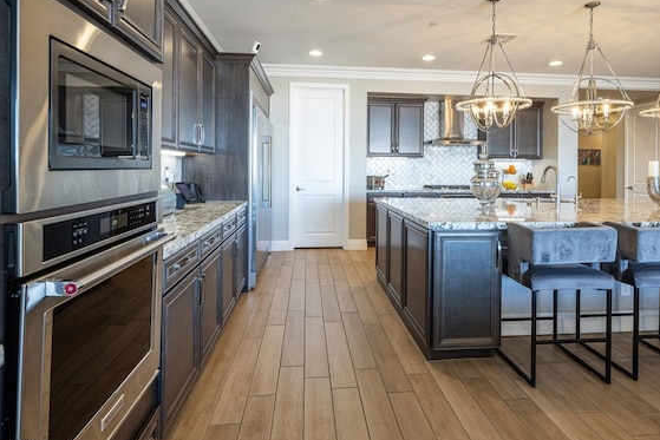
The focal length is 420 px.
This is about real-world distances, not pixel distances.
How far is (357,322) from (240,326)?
2.87 feet

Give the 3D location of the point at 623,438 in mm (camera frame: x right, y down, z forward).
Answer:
(1244, 923, 1769)

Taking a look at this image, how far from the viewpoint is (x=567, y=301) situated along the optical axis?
292 centimetres

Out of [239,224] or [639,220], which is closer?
[639,220]

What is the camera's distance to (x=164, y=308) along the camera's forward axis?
169cm

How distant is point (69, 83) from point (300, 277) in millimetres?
3794

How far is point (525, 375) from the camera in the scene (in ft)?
7.55

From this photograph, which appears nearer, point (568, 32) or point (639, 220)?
point (639, 220)

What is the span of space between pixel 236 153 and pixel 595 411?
3.38m

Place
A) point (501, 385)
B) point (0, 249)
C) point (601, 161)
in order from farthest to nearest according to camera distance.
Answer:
1. point (601, 161)
2. point (501, 385)
3. point (0, 249)

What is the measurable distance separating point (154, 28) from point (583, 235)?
220 centimetres

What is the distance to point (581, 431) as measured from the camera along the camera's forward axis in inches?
72.0

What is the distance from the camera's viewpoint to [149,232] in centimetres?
148

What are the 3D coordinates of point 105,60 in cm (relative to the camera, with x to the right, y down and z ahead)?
(-60, -43, 115)

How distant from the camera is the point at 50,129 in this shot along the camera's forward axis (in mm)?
910

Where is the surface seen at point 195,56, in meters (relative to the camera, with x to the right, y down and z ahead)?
(-1.09, -1.34, 3.48)

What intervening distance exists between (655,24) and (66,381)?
5.46m

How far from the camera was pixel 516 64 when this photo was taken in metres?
5.67

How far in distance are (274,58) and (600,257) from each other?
15.4 feet

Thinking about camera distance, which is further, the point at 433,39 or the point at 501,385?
the point at 433,39

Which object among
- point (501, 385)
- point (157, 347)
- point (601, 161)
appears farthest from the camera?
point (601, 161)

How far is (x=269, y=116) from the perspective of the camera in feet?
19.8

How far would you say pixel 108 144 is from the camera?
1.18 m
